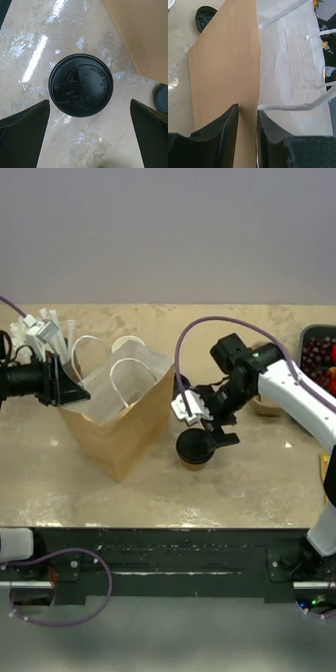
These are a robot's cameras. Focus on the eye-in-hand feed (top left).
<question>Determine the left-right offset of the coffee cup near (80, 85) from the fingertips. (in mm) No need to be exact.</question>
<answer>left by 13 millimetres</answer>
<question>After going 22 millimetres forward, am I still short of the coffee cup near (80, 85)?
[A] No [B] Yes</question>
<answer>B</answer>
